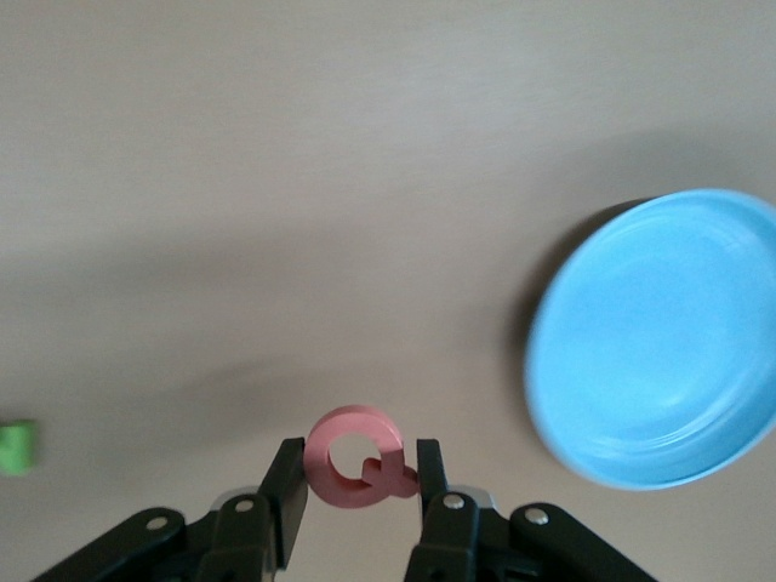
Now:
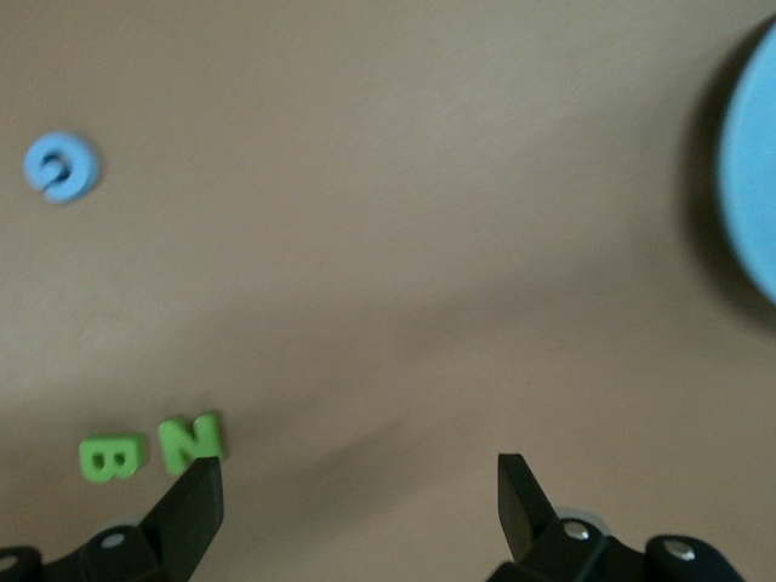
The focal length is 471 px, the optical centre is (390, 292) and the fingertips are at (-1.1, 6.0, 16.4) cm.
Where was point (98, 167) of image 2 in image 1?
out of view
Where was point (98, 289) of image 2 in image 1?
out of view
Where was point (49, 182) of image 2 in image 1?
out of view
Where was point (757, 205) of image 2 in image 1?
[557, 354]
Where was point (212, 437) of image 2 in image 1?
[22, 447]
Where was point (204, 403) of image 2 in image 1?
[21, 411]
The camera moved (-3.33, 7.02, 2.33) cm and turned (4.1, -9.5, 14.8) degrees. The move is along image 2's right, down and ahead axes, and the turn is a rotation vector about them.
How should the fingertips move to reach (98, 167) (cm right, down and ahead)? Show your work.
Same point in image 1: out of view, so can't triangulate
Depth ≈ 24.7 cm
Right of the camera ≈ -15.5 cm
Down from the camera ≈ -6.6 cm
From the fingertips = (right, down, depth) - fingertips = (-15.5, -6.6, 24.7) - (-1.1, 6.0, 16.4) = (-14.4, -12.6, 8.3) cm
Between the fingers? no
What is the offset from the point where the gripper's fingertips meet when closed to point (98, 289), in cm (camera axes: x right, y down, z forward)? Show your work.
Same point in image 1: out of view, so can't triangulate
Depth ≈ 25.6 cm
Right of the camera = (x - centre x) × depth / focal length = (98 - 390) × 25.6 / 471 = -15.9 cm
Down from the camera = (y - centre y) × depth / focal length = (289 - 292) × 25.6 / 471 = -0.2 cm
From the fingertips = (right, down, depth) - fingertips = (-15.9, -0.2, 25.6) - (-1.1, 6.0, 16.4) = (-14.8, -6.2, 9.2) cm
Between the fingers? no
